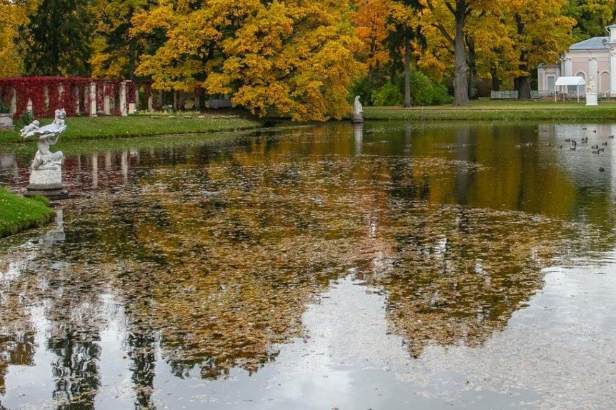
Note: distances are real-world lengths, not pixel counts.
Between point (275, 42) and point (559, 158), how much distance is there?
23.3 metres

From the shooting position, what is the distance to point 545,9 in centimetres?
6503

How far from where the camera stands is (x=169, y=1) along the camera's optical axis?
49.2 metres

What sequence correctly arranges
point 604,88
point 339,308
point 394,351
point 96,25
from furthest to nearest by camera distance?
point 604,88 → point 96,25 → point 339,308 → point 394,351

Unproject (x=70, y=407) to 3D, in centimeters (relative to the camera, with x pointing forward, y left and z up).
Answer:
(852, 204, -176)

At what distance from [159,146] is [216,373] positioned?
29172 mm

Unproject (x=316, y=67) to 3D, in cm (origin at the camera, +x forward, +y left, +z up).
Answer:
(4879, -48, 756)

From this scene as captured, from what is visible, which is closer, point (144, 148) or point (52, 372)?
point (52, 372)

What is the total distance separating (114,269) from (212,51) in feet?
124

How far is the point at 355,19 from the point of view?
62.1 m

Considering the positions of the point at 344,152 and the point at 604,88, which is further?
the point at 604,88

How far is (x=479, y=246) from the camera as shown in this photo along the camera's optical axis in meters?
14.5

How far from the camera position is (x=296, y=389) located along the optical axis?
853cm

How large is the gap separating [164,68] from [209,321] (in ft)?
135

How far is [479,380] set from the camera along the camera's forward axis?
27.4 feet

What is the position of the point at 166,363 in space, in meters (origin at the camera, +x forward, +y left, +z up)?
(9.52, 1.38, -1.57)

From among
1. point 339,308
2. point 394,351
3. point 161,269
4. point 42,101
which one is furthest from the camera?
point 42,101

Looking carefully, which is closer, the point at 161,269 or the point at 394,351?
the point at 394,351

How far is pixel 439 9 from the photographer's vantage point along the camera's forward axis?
5650 cm

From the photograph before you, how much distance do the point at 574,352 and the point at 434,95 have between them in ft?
182

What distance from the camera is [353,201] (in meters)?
20.2

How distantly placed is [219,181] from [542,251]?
12.5 m

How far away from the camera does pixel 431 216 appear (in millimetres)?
17777
